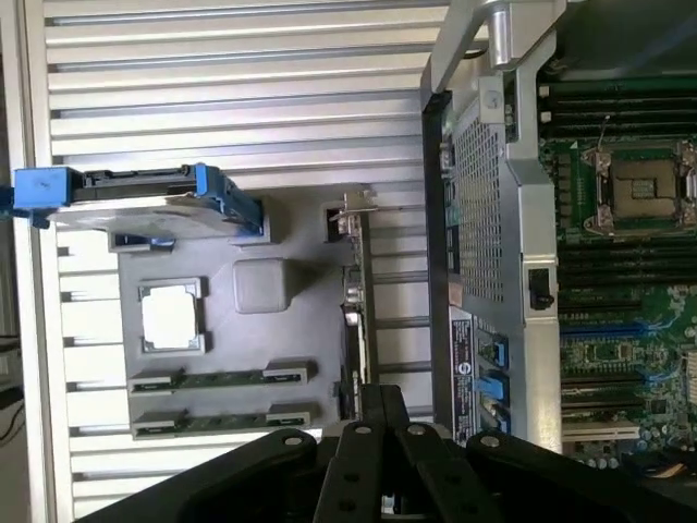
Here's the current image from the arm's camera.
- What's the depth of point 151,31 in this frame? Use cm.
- 37.5 centimeters
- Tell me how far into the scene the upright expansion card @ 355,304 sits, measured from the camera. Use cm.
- 29.8 centimeters
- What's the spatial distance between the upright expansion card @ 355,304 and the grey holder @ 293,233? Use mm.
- 100 millimeters
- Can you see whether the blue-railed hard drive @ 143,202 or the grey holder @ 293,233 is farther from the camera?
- The grey holder
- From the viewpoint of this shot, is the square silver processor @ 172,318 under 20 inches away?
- Yes
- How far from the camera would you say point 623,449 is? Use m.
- 0.351 meters
